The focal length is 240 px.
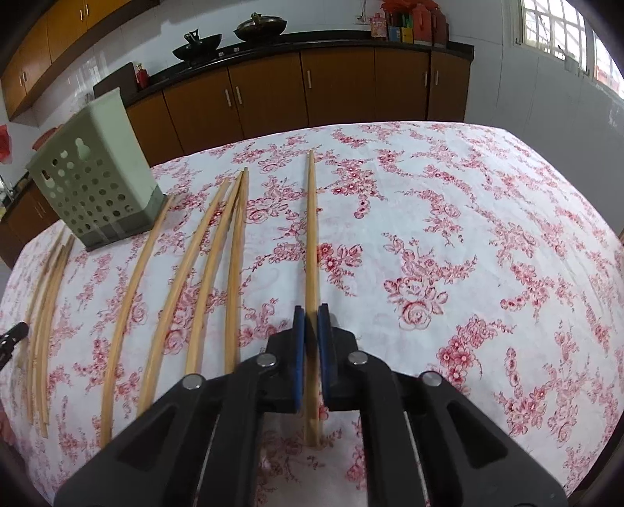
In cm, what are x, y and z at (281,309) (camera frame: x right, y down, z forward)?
(-1.7, 3.2, 13.8)

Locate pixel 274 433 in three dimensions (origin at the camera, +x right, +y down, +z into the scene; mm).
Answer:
(-18, 88, 93)

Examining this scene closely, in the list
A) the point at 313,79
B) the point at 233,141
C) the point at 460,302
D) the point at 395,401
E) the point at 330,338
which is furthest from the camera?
the point at 233,141

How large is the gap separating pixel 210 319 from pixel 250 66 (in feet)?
4.275

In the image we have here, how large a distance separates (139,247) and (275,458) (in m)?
0.212

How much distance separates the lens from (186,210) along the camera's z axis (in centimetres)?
21.6

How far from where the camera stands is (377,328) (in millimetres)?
124

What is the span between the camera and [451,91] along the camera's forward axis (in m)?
1.132

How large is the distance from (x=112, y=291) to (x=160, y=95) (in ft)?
4.337

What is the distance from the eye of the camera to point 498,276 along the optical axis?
5.21 inches

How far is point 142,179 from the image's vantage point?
189 mm

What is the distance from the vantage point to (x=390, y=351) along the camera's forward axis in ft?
0.375

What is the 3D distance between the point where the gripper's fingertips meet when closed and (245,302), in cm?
4.5

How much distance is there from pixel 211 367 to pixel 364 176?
205 mm

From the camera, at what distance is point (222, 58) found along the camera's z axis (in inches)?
35.25

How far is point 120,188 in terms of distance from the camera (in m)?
0.164

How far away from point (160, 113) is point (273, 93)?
0.648m

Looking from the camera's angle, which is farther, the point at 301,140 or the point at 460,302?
the point at 301,140

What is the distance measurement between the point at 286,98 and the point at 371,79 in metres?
0.509

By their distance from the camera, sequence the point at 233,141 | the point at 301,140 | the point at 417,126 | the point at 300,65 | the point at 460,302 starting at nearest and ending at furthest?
the point at 460,302
the point at 301,140
the point at 417,126
the point at 300,65
the point at 233,141

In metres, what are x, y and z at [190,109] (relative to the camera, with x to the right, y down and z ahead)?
(-0.657, -0.793, 1.017)

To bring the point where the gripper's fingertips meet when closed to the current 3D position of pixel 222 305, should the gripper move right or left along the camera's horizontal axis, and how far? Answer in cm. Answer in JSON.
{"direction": "left", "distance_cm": 5.8}

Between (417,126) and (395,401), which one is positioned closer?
(395,401)

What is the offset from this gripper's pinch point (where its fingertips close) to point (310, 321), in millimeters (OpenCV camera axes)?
(-2, 1, 0)

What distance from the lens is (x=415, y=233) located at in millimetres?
166

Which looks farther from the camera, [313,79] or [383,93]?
[383,93]

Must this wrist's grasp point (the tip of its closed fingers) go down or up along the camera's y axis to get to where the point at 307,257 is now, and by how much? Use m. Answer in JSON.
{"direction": "up", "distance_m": 0.034}
